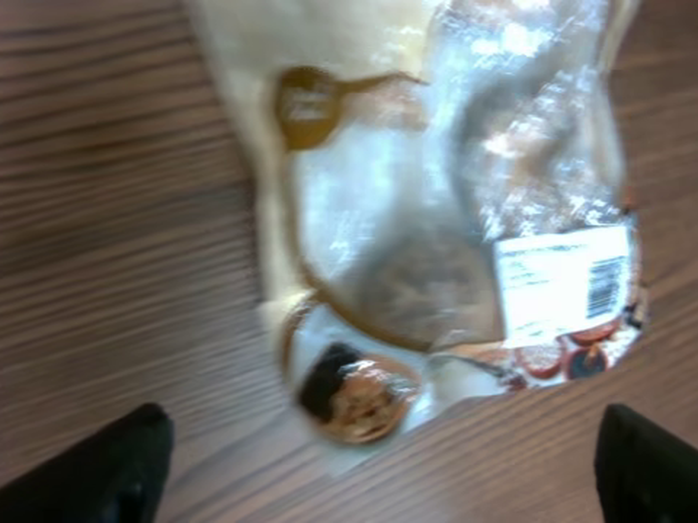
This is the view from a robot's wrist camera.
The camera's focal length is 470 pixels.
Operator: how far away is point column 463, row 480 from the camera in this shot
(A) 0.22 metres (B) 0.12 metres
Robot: (A)
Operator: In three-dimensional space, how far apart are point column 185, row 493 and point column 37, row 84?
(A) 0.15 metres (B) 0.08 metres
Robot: (A)
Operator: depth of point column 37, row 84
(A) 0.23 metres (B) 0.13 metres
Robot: (B)
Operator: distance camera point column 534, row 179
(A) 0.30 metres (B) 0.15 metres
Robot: (B)
